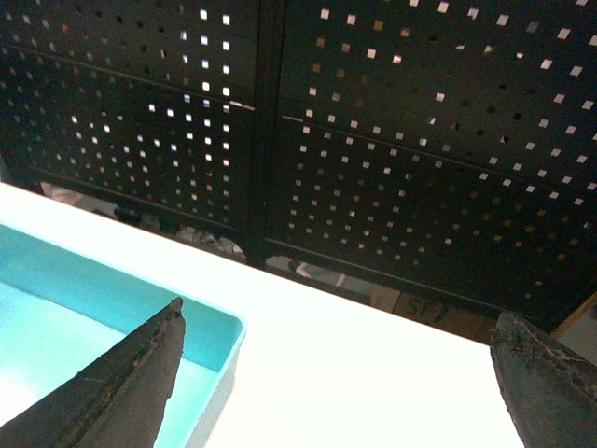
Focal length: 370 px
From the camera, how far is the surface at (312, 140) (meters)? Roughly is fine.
I'd say 0.64m.

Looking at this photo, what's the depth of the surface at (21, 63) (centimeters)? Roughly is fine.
Maybe 70cm.

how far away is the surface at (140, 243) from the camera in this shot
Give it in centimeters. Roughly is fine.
49cm.

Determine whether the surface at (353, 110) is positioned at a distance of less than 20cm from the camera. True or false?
False

